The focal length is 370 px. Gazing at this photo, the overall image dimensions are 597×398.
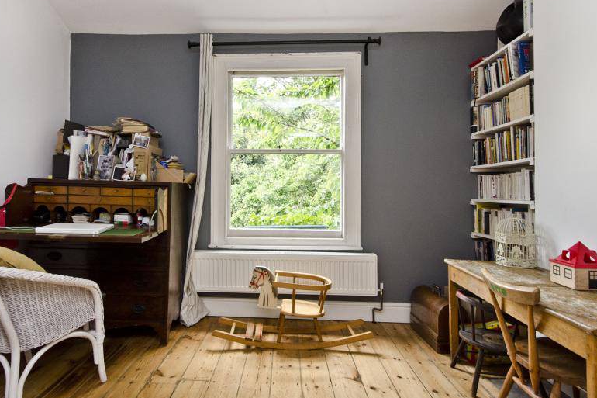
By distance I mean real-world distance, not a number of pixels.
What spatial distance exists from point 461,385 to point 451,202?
157 centimetres

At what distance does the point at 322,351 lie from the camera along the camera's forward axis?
2698mm

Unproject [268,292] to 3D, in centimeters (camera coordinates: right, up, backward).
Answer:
(-22, -65, -254)

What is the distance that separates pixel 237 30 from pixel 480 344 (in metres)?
3.04

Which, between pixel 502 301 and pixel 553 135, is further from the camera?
pixel 553 135

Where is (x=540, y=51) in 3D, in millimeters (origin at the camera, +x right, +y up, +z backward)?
(1512, 933, -2395)

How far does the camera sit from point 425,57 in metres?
3.32

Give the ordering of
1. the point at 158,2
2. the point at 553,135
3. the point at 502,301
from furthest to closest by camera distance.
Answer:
1. the point at 158,2
2. the point at 553,135
3. the point at 502,301

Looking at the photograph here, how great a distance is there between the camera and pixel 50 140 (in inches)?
118

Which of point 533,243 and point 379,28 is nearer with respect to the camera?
point 533,243

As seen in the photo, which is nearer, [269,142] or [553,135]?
[553,135]

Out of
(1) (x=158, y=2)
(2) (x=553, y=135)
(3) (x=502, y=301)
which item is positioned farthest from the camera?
(1) (x=158, y=2)

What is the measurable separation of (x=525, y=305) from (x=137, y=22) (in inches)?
137

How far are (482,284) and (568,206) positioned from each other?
664mm

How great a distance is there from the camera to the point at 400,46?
3.32 meters

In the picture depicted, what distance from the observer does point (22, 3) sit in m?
2.58

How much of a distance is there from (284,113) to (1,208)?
2280mm

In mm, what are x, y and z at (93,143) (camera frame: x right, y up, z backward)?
(-1694, 456, -2888)

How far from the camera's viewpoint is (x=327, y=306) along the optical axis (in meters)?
3.28

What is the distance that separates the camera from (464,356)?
2602 millimetres

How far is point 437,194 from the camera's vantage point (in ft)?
11.0

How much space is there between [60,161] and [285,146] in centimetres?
188

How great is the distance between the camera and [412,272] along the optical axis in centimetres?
334
